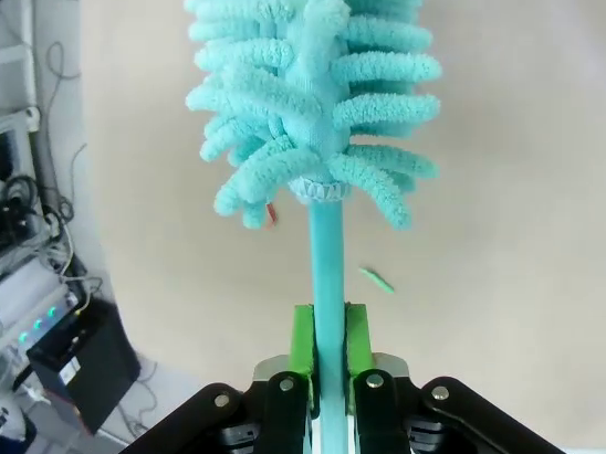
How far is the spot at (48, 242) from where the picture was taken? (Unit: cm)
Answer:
161.8cm
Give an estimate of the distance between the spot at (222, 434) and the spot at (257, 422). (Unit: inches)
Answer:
0.4in
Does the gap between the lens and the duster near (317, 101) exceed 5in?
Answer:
No
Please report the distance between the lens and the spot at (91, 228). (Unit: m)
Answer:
1.619m
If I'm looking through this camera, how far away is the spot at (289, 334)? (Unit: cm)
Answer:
32.1cm
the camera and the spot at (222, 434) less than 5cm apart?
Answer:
No
